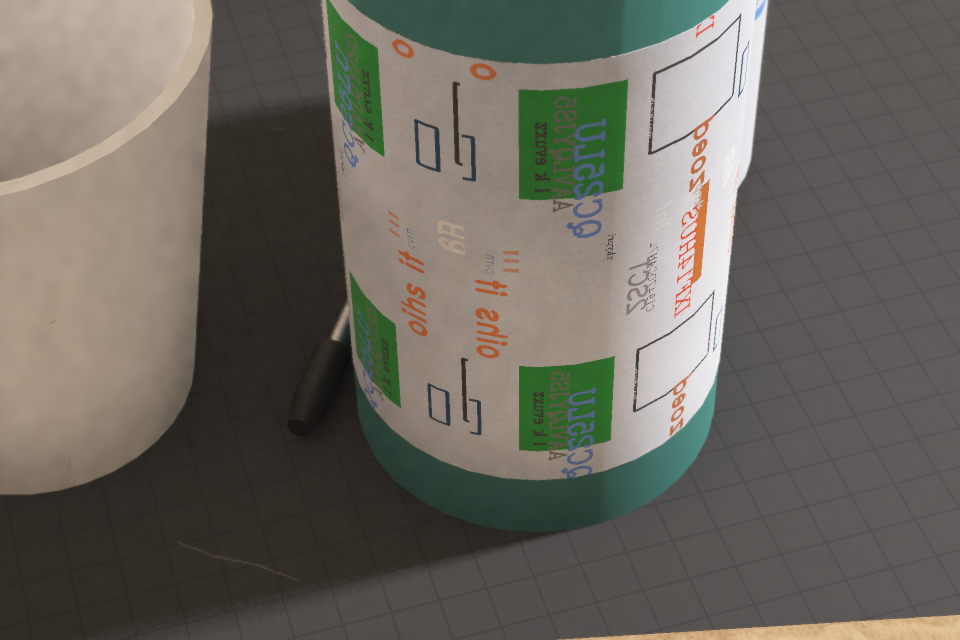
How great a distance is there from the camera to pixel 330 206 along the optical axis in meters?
0.433

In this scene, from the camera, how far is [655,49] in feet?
0.972

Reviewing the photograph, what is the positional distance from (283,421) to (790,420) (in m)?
0.097

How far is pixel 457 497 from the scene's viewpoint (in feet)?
1.213

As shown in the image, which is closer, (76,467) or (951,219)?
(76,467)

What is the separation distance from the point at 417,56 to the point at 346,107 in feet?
0.090

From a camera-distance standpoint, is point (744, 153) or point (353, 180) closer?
point (353, 180)

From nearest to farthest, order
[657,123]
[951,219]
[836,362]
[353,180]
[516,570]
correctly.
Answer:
1. [657,123]
2. [353,180]
3. [516,570]
4. [836,362]
5. [951,219]

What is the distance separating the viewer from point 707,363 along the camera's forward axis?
366 mm

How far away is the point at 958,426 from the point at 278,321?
0.442ft

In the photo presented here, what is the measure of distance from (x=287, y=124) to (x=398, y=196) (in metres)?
0.134

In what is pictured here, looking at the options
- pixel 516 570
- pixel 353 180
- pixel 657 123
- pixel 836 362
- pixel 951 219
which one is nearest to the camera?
pixel 657 123

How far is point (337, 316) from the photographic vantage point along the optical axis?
0.410m

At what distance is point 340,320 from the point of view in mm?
402

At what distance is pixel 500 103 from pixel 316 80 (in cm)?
16.9

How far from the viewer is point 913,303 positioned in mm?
410

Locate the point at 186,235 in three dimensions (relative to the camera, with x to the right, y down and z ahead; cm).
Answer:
(-5.1, -1.5, 35.7)

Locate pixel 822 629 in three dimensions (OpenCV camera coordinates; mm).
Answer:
(55, 50, 328)

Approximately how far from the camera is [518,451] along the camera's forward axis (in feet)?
1.167

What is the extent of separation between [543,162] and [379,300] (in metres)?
0.052

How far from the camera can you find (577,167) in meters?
0.308

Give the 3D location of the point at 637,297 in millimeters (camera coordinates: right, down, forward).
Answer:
(26, -4, 333)
